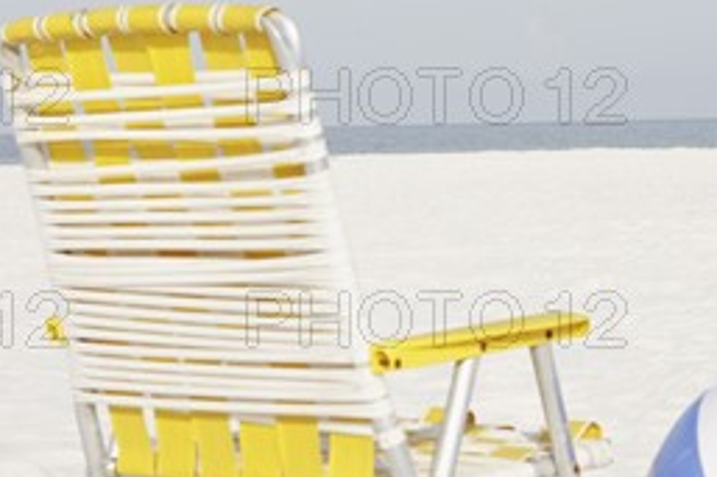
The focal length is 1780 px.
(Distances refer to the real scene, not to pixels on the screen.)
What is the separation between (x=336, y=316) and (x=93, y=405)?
858 millimetres

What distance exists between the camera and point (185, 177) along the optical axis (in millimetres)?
3501

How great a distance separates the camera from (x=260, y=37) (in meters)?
3.21

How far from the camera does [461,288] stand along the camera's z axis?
10014 mm

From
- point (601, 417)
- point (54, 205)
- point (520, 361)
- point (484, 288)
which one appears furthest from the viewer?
point (484, 288)

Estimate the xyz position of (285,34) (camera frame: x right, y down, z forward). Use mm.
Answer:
(-128, -361, 3161)

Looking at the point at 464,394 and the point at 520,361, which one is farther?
the point at 520,361

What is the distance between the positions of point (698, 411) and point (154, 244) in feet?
3.80

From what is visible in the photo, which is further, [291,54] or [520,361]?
[520,361]

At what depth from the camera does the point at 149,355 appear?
373 cm

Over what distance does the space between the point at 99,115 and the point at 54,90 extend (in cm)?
14

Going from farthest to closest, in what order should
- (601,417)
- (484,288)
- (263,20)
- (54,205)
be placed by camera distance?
(484,288), (601,417), (54,205), (263,20)

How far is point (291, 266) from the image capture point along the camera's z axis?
3318 millimetres

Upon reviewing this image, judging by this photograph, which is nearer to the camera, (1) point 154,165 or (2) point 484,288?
(1) point 154,165

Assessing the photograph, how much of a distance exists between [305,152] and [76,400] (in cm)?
101

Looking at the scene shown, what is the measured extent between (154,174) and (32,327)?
573 cm

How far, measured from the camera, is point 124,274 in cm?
368

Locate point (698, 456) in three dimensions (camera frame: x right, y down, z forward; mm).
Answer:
(678, 435, 3517)

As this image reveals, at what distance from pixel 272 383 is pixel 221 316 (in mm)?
170

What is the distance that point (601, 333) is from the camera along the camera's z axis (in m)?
8.12

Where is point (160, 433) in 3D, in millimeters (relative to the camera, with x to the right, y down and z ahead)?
(-414, 410, 3811)

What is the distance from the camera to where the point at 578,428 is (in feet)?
12.5

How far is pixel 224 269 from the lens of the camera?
3.46 m
